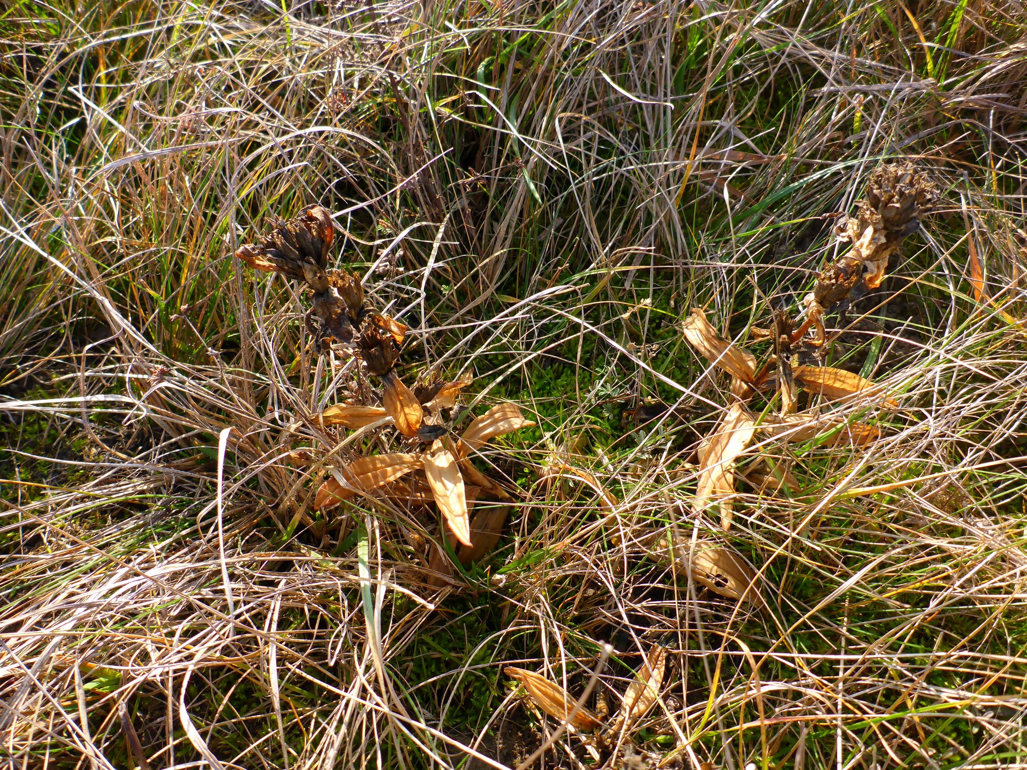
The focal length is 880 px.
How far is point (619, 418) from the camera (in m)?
0.58
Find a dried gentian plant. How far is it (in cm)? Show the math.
Location: (399, 399)
Edges: (278, 221), (485, 553)
Span in pixels = √((485 − 278)² + (553 − 221)²) = 391 px
Actual span ≈ 21.0 cm
Distance = focal length × actual span ÷ span in pixels = 880 × 21.0 ÷ 391 = 47.3 cm
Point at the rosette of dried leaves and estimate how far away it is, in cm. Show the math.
Location: (433, 471)
Edges: (323, 483), (532, 424)
Span in pixels = √((532 − 323)² + (483 − 424)²) = 217 px
Actual span ≈ 12.1 cm
Distance = focal length × actual span ÷ span in pixels = 880 × 12.1 ÷ 217 = 49.1 cm
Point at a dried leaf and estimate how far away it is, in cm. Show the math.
Location: (723, 462)
Edges: (721, 523), (739, 403)
Span in pixels = √((739 − 721)² + (523 − 403)²) = 121 px
Actual span ≈ 6.9 cm
Distance = focal length × actual span ÷ span in pixels = 880 × 6.9 ÷ 121 = 50.2 cm
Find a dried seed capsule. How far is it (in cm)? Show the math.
Location: (293, 244)
Edges: (247, 264), (333, 227)
Span in pixels = √((333 − 247)² + (264 − 227)²) = 94 px
Actual span ≈ 4.4 cm
Distance = focal length × actual span ÷ span in pixels = 880 × 4.4 ÷ 94 = 41.2 cm
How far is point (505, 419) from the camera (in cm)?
51.4
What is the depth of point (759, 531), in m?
0.51
